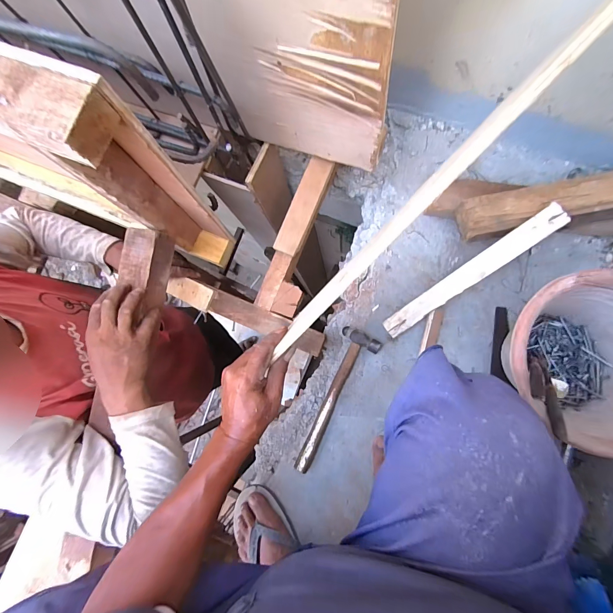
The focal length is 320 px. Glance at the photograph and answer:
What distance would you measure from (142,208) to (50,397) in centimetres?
31.9

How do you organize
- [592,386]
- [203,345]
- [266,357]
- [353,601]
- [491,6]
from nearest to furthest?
[353,601]
[266,357]
[491,6]
[592,386]
[203,345]

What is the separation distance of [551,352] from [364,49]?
554 millimetres

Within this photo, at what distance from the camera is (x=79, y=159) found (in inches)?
11.51

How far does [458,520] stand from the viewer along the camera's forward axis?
0.278 metres

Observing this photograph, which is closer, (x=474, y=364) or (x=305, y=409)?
(x=474, y=364)

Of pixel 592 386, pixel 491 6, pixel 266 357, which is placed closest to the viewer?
pixel 266 357

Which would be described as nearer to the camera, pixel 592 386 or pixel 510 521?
pixel 510 521

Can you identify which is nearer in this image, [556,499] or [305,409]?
[556,499]

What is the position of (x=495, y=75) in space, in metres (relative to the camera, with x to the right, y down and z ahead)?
(0.307, -0.374, 0.518)

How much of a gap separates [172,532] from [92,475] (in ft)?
0.691

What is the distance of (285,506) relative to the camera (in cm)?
62.3

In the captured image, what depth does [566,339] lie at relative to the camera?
56.3 cm

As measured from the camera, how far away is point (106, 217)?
2.161 feet

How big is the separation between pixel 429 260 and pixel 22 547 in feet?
3.073

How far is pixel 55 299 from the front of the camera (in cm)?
60.9

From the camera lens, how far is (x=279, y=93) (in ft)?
1.630

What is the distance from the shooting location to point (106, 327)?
18.21 inches

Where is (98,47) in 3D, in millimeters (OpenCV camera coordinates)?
(-201, -250, 308)

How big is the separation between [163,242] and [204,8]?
307 mm

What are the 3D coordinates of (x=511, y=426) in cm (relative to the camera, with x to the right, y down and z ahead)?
(17.4, 10.2, 27.2)

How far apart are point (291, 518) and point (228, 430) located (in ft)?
1.125

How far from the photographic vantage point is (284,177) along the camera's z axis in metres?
0.817
